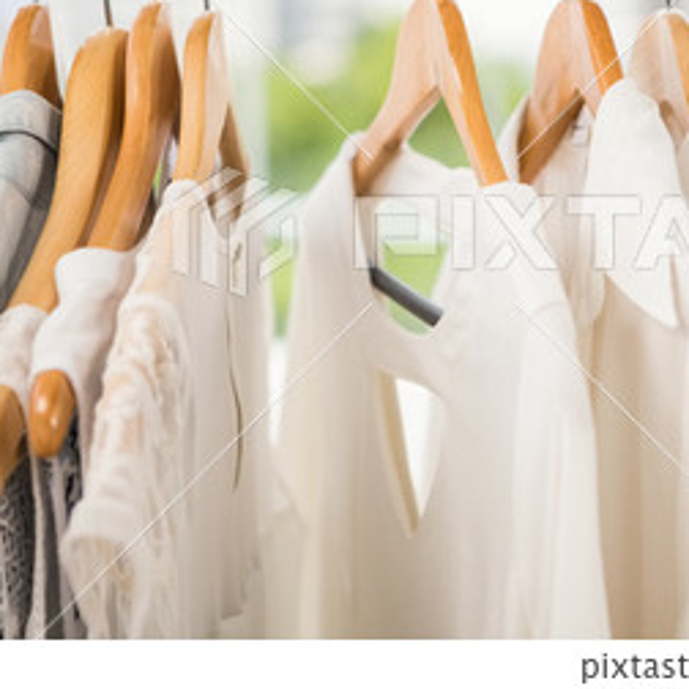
Relative to the camera, the white shirt at (x=671, y=395) sits at a depth of 78 cm.
Measured from the camera, the shirt collar at (x=635, y=198) is 77 cm away.
Measured in 3D, the distance from the wooden hanger at (x=58, y=233) to the shirt collar at (x=635, y=198) is 26 cm.
